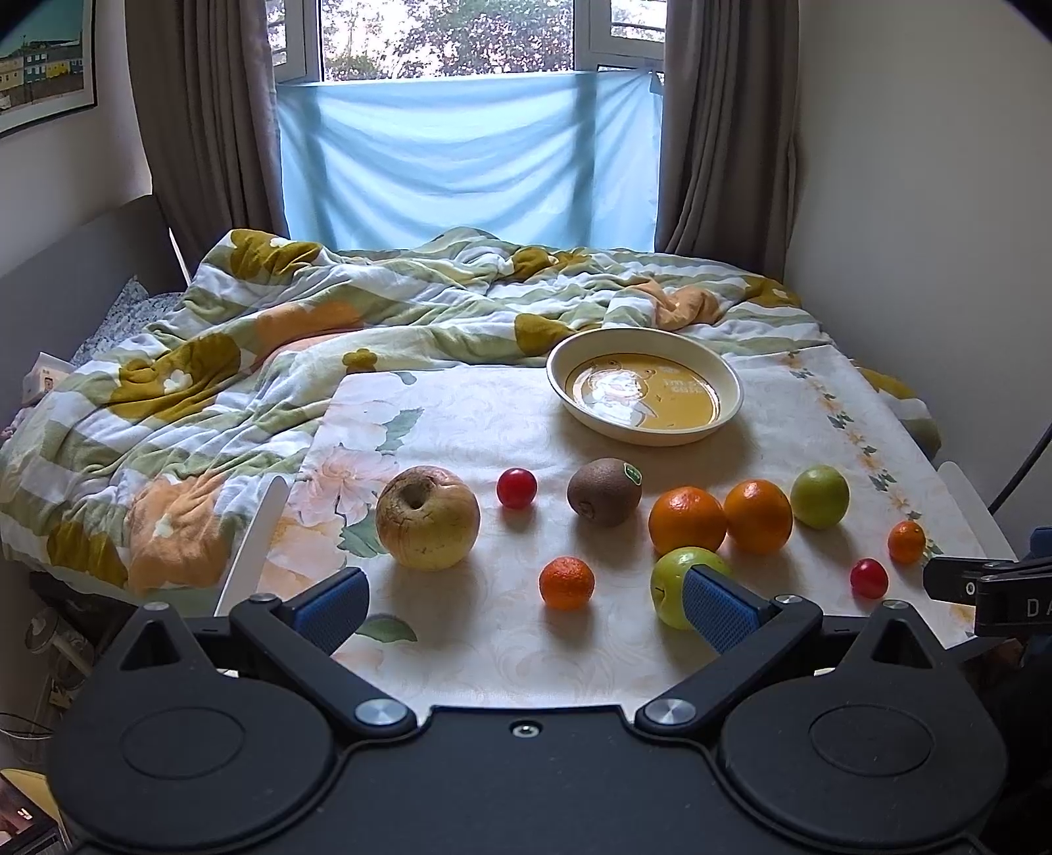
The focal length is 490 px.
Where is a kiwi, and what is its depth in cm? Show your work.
Location: (604, 491)
Edges: (573, 475), (637, 504)
Apparent size = sqrt((637 - 573)**2 + (504 - 475)**2) = 70 px
Physical size ~ 5.1 cm
Distance = focal length * physical size / apparent size = 490 * 5.1 / 70 = 35.7 cm
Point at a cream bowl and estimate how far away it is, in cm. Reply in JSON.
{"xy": [590, 345], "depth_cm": 52.6}
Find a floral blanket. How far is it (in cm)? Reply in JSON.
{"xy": [133, 482], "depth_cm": 64.0}
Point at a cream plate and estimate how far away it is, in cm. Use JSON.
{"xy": [641, 387], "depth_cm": 49.4}
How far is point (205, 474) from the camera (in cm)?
67.7
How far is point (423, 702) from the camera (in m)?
0.259
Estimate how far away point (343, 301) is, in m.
0.941
